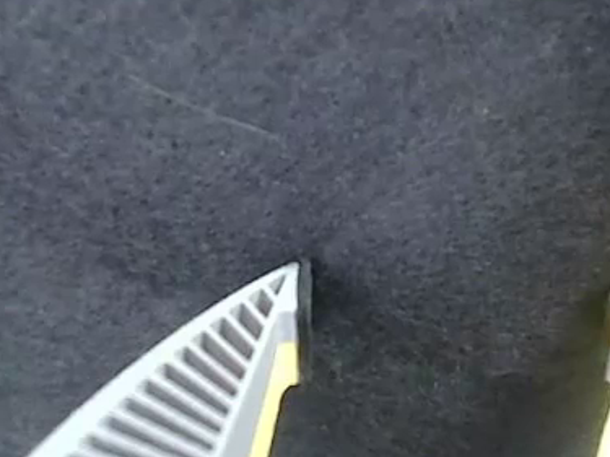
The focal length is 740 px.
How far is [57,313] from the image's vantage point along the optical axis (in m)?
0.160

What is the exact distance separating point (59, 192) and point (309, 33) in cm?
6.1

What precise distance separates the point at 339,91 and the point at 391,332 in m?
0.047

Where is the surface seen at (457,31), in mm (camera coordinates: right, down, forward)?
(25, -32, 119)

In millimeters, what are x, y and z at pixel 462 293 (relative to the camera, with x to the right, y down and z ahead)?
(29, 12, 136)

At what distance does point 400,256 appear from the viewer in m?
0.138

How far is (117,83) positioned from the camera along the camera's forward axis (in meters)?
0.138

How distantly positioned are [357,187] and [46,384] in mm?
85

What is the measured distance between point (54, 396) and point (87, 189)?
0.169 feet

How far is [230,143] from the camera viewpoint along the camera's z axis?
139mm

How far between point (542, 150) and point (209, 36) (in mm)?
62

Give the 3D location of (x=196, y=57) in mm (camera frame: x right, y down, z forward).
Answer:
(-20, -31, 133)

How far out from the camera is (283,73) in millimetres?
130

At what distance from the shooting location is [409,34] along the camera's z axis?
121 millimetres

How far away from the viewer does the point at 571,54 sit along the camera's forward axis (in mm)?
119

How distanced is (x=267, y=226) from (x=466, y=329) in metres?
0.042

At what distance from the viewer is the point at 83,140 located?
0.145 metres

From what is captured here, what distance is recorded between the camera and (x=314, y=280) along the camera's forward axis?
14.2 centimetres
